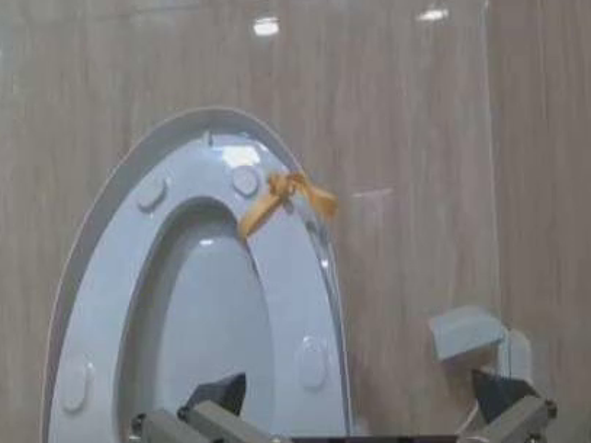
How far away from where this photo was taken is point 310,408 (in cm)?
55.7

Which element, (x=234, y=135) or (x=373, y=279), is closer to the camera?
(x=234, y=135)

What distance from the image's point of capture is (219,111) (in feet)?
2.333

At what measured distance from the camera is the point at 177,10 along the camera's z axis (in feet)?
3.169

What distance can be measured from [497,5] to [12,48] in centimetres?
94.7

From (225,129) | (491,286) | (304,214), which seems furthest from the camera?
(491,286)

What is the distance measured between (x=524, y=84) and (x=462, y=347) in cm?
33.8

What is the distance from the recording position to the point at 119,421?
2.035 ft

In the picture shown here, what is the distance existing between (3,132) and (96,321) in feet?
1.766

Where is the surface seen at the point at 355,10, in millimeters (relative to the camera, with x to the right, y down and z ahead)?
(119, -313, 933)

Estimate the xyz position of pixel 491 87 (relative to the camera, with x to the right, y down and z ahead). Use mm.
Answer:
(382, -196, 889)

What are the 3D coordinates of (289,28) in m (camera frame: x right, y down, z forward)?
(-0.010, -0.287, 0.946)

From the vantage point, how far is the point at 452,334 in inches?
30.51

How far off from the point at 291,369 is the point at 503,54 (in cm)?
57.5

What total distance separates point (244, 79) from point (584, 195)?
2.103ft

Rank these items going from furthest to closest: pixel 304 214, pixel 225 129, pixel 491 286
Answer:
pixel 491 286 > pixel 225 129 > pixel 304 214

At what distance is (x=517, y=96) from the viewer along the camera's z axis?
2.466 feet

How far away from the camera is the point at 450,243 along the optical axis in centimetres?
90.4

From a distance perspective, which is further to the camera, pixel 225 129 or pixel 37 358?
pixel 37 358

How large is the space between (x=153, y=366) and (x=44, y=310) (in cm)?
45.3

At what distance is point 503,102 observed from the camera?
0.826 metres

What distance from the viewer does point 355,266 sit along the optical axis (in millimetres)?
928
